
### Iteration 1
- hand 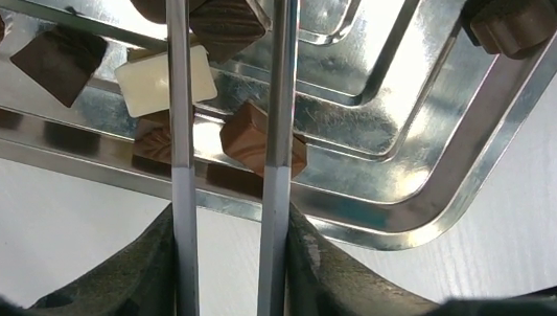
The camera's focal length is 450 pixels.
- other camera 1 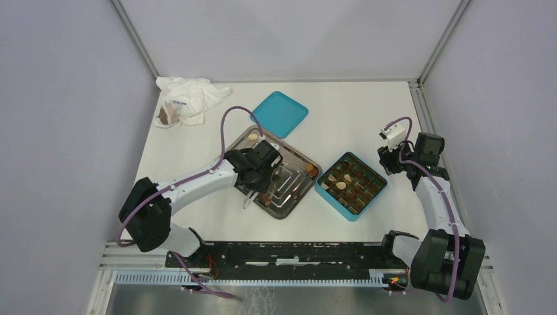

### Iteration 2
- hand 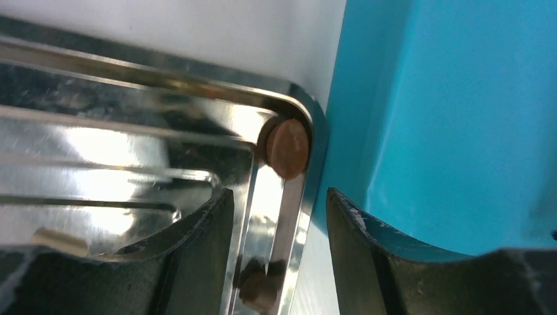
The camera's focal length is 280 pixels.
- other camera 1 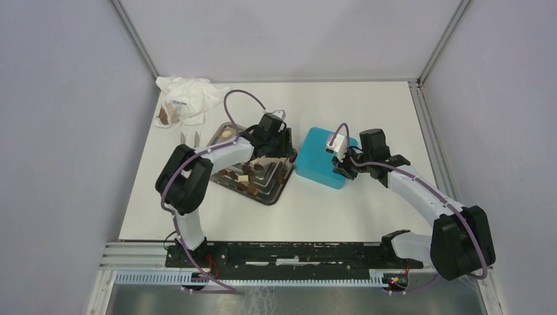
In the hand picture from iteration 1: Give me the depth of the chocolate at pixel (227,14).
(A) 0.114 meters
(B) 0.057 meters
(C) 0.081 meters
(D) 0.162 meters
D
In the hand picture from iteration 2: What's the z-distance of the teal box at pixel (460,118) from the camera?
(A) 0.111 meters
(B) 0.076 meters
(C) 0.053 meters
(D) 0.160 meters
D
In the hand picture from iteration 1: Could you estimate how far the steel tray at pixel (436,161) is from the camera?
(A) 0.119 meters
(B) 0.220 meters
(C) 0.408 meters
B
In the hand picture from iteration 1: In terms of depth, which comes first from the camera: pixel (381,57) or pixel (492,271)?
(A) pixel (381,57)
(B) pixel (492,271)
A
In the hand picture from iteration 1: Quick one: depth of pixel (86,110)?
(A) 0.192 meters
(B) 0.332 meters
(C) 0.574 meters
A
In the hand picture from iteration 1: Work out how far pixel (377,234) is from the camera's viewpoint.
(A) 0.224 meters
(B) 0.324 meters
A
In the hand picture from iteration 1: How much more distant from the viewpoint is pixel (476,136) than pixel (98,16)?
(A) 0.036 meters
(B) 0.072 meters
A
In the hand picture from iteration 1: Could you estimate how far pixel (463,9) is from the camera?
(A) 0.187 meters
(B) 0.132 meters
A
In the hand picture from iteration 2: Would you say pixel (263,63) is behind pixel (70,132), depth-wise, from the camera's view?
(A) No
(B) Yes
B
